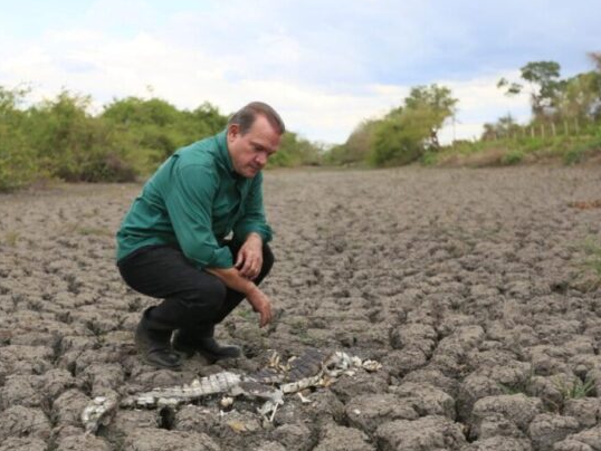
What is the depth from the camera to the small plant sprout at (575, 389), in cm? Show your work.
Edge pixels: (559, 392), (594, 383)
Actual size across the view ~ 15.0 cm
Apparent size = sqrt((594 - 559)**2 + (392 - 383)**2) = 36 px
Focal length ~ 850 px
Depth = focal length * actual size / apparent size = 850 * 15.0 / 36 = 354.2 cm
